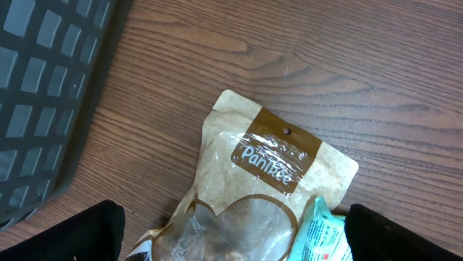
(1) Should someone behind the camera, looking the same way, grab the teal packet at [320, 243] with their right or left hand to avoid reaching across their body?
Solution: right
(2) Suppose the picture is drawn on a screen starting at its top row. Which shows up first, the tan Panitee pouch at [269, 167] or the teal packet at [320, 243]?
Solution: the tan Panitee pouch
